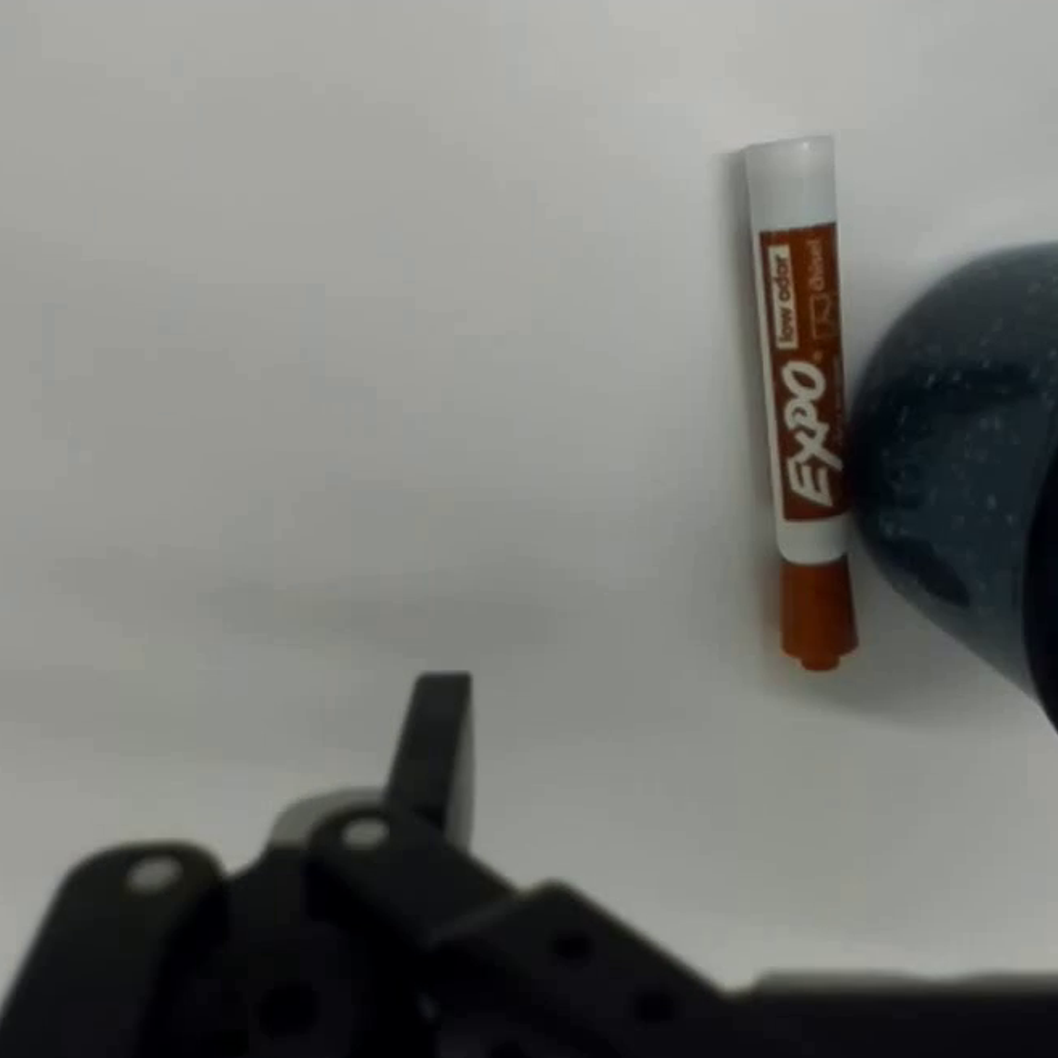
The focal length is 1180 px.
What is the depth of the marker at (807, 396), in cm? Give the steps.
Physical size ~ 12.3 cm
Opposite edges: (787, 140), (830, 668)
Apparent size = sqrt((830 - 787)**2 + (668 - 140)**2) = 530 px
Depth = focal length * physical size / apparent size = 1180 * 12.3 / 530 = 27.4 cm
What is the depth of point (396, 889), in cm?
10.6
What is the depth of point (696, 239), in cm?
26.7
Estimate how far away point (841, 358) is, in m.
0.268
